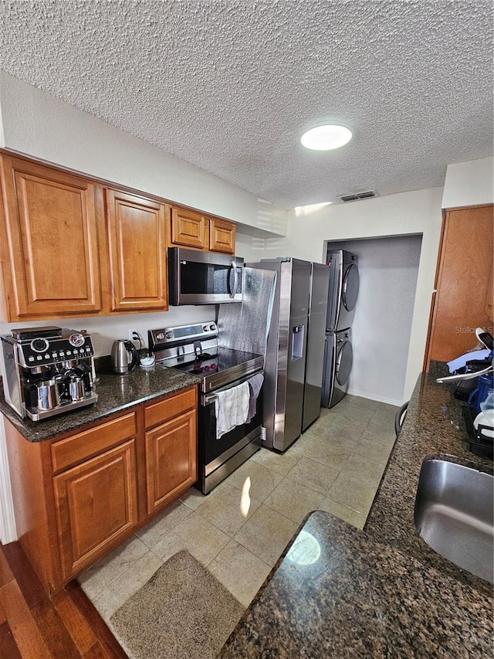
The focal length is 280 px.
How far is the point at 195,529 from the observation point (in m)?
1.82

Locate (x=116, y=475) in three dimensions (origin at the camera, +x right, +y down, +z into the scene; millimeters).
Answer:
(-721, 804, 1539)

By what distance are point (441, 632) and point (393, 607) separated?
70 millimetres

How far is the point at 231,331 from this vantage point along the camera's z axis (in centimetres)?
275

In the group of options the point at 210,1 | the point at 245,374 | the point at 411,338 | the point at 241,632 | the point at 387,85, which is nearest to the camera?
the point at 241,632

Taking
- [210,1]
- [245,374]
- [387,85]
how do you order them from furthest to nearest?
[245,374] > [387,85] > [210,1]

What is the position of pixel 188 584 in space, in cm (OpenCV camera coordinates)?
(-31, 136, 149)

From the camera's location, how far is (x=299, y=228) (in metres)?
3.39

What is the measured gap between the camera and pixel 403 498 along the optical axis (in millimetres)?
863

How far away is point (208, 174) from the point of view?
230 cm

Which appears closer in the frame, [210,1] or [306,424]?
[210,1]

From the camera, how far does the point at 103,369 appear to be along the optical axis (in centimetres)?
204

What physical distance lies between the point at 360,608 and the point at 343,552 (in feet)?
0.38

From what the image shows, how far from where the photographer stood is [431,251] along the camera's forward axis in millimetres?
2629

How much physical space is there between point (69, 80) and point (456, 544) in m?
2.46

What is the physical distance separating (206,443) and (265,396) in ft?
2.52

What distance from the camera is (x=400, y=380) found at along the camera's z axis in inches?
143

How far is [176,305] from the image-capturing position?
7.02 feet

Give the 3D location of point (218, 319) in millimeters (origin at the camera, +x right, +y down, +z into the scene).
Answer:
(-302, -105, 2912)

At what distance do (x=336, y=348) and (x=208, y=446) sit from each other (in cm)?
202

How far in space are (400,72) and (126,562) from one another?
9.29ft

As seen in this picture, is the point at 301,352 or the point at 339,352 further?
the point at 339,352

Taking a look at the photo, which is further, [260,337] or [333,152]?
[260,337]
